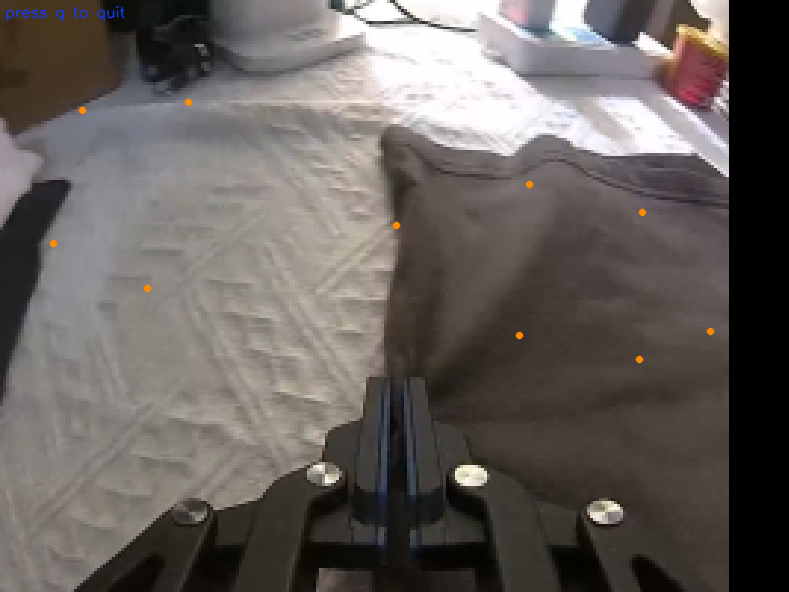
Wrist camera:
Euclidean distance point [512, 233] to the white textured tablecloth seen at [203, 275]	12.2 centimeters
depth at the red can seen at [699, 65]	22.6 centimeters
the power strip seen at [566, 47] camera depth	24.5 centimeters
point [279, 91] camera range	23.4 centimeters
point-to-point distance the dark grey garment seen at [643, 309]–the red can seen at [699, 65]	25.7 centimeters
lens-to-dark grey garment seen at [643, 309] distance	14.1 centimeters
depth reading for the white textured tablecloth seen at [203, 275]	16.2 centimeters
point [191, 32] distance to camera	24.0 centimeters
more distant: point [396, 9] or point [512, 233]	point [396, 9]
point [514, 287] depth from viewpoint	14.3 centimeters
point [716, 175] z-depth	19.3 centimeters
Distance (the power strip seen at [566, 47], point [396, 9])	15.1 centimeters
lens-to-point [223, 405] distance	13.5 centimeters
